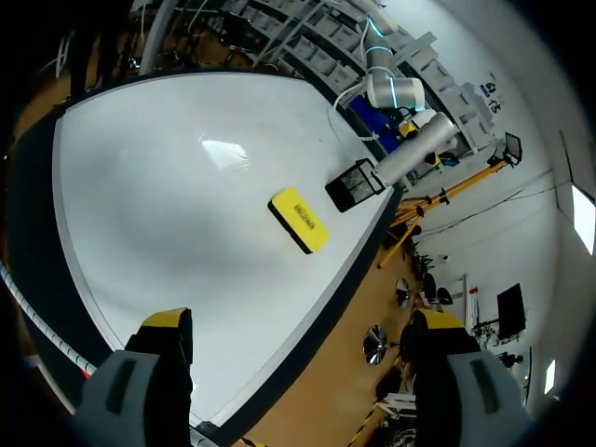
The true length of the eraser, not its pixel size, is 11.0 centimetres.
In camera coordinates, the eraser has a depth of 31.1 centimetres.
